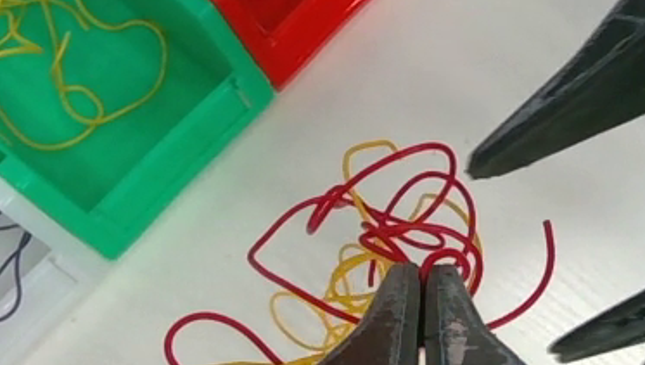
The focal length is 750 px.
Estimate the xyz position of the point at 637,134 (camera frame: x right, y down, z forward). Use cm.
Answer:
(19.6, -3.0, 44.3)

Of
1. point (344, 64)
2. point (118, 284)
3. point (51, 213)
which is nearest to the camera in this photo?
point (51, 213)

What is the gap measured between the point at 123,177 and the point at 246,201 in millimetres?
66

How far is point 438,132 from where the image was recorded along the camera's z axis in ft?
1.434

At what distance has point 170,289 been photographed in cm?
41.4

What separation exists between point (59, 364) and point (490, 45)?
298mm

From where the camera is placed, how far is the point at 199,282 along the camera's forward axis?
1.361 ft

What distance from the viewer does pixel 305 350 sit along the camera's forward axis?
40.9 cm

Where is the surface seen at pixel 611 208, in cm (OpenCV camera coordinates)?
(17.5, 1.6, 43.2)

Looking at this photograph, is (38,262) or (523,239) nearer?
(38,262)

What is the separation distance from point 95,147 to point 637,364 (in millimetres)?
328

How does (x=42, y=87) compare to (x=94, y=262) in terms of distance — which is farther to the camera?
(x=42, y=87)

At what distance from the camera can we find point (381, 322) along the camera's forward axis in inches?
4.28

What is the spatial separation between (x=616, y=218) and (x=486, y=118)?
99 millimetres

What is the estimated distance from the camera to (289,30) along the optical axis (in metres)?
0.400

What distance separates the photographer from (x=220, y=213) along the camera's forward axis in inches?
16.65

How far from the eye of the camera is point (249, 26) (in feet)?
1.253
